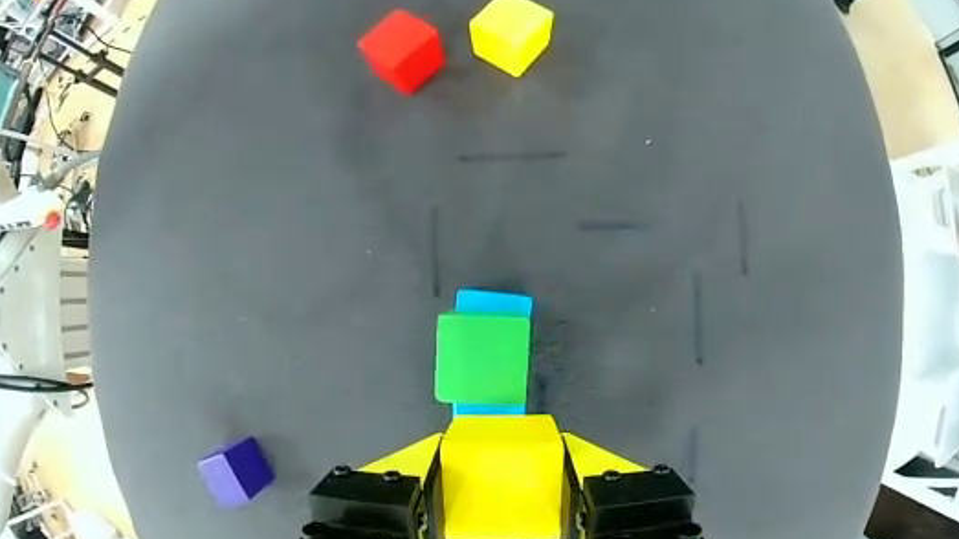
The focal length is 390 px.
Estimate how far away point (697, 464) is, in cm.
18.2
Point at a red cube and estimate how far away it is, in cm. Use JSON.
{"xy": [400, 46], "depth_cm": 15.0}
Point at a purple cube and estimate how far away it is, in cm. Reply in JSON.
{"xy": [237, 472], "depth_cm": 15.1}
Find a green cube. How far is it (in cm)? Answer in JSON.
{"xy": [481, 349], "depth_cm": 12.3}
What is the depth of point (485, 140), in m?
0.180
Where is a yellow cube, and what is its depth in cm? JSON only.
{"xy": [510, 28], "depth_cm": 15.0}
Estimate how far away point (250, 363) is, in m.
0.179
